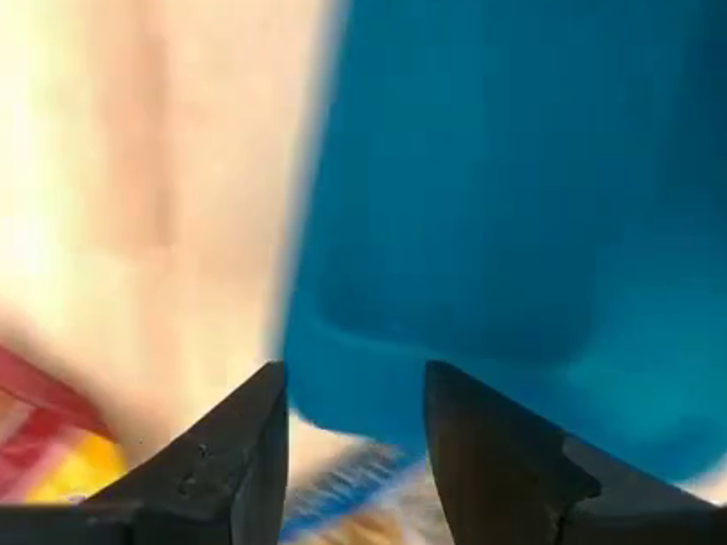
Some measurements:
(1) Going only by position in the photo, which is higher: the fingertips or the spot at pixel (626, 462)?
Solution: the fingertips
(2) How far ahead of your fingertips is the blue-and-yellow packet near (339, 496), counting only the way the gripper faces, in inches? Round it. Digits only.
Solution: 3
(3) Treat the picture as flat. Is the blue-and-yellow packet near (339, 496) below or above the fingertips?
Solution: below
